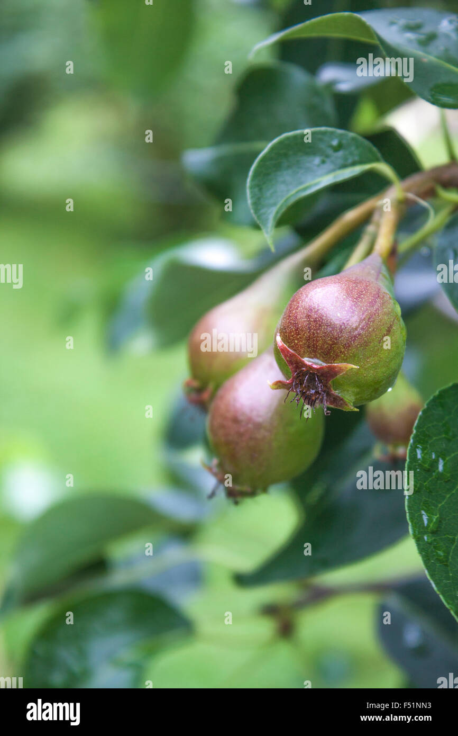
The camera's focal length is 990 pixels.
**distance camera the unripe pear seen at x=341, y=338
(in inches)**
Roughly 8 inches.

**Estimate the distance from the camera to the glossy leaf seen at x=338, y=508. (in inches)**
12 inches.

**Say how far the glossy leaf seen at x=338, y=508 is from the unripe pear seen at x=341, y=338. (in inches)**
It's about 4 inches.

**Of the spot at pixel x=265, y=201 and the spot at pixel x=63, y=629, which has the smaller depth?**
That's the spot at pixel x=265, y=201.

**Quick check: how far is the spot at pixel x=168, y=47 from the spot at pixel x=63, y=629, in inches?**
I get 10 inches.

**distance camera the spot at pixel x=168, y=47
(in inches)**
The camera is 17 inches from the spot at pixel x=168, y=47.

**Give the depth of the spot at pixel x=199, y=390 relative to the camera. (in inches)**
Looks like 10 inches.

